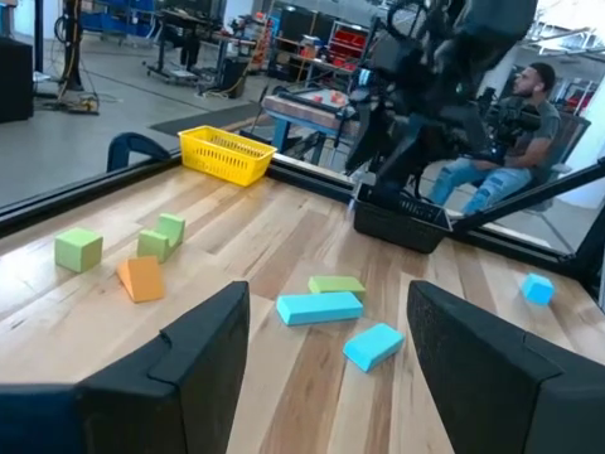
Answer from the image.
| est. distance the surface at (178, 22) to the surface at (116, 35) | 2.7 feet |
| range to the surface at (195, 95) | 15.2 feet |
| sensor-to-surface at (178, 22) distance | 14.0 feet |
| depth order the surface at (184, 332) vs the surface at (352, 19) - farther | the surface at (352, 19) |
